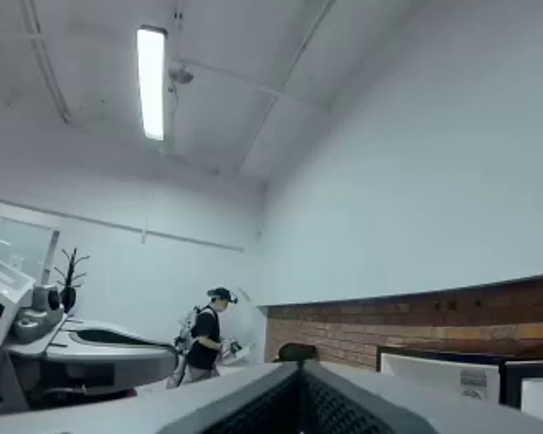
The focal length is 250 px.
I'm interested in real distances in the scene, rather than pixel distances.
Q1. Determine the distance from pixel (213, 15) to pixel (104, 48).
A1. 1.18 metres.

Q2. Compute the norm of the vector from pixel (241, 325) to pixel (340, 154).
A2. 2.29 metres.

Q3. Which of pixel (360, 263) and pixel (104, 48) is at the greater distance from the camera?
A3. Pixel (104, 48).

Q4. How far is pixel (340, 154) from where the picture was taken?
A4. 1.71 metres.

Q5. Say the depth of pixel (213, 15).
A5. 1.61 metres.

